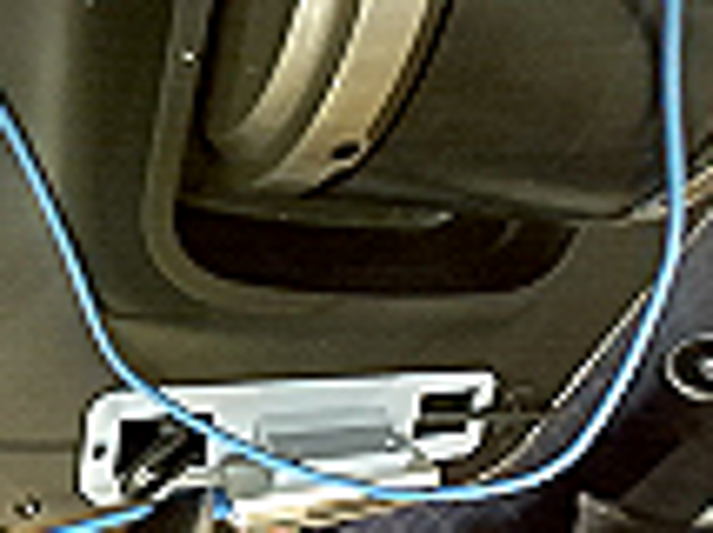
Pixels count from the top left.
Is the spot at x=643, y=449 or is the spot at x=143, y=96 the farther one from the camera? Answer in a sentence.
Ranking the spot at x=643, y=449 and the spot at x=143, y=96 by depth, the farther comes out as the spot at x=643, y=449.
Is the spot at x=269, y=483 or is the spot at x=36, y=43 the farther one from the camera? Answer in a sentence.
Ranking the spot at x=269, y=483 and the spot at x=36, y=43 by depth, the farther comes out as the spot at x=269, y=483.
Is the spot at x=409, y=369 or is the spot at x=183, y=136 the farther one from the camera? Answer in a sentence.
Ranking the spot at x=409, y=369 and the spot at x=183, y=136 by depth, the farther comes out as the spot at x=409, y=369.
